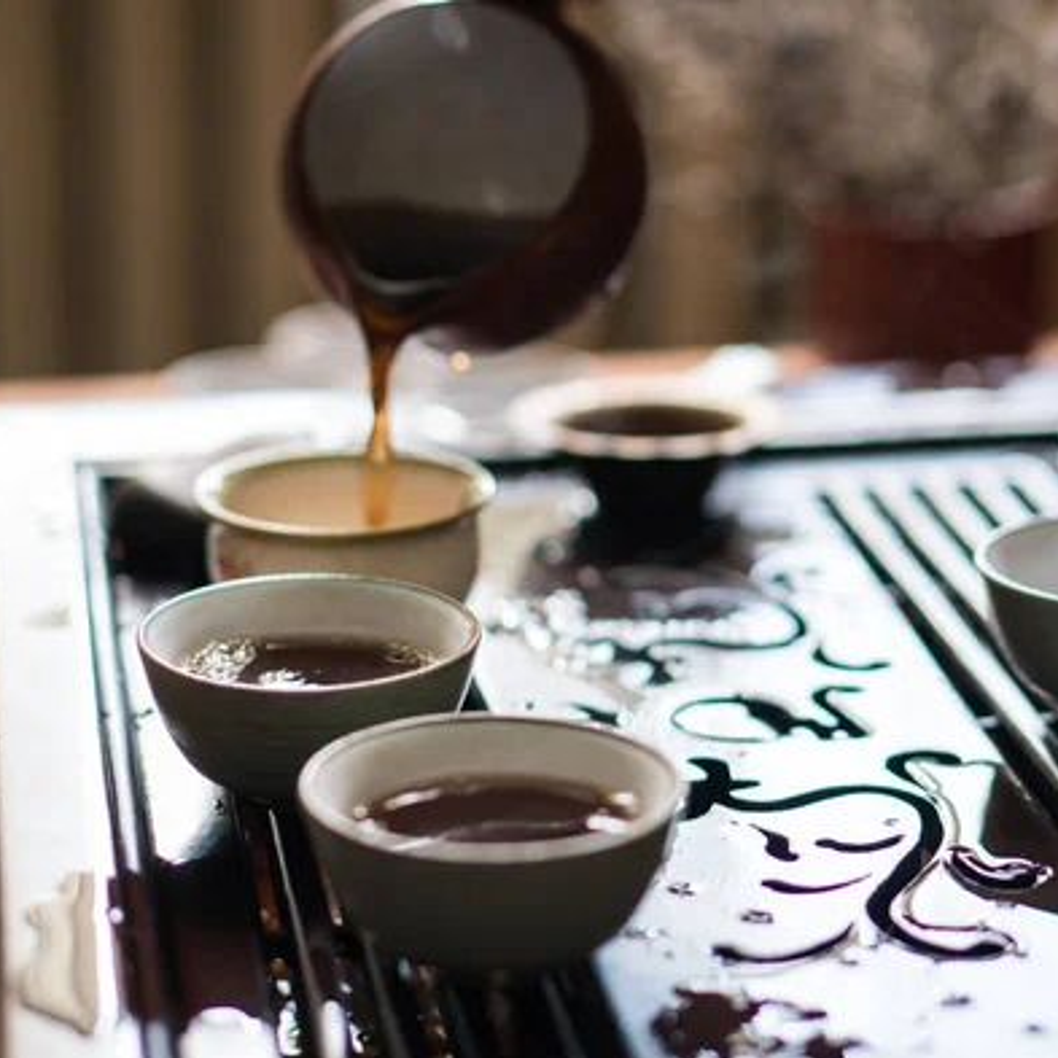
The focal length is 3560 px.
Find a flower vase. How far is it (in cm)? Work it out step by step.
Position in the image: (922, 289)
Opposite edges: (806, 286), (1037, 292)
Apparent size = sqrt((1037 - 806)^2 + (292 - 286)^2) = 231 px
Real size: about 7.6 cm
Distance from the camera = focal length * real size / apparent size = 3560 * 7.6 / 231 = 117.1 cm
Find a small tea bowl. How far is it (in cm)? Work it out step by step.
Position in the image: (488, 876)
Opposite edges: (310, 833), (666, 846)
Apparent size = sqrt((666 - 310)^2 + (846 - 833)^2) = 356 px
Real size: about 6.4 cm
Distance from the camera = focal length * real size / apparent size = 3560 * 6.4 / 356 = 64.0 cm
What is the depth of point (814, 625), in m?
0.830
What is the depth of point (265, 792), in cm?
71.1
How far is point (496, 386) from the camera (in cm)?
108.0
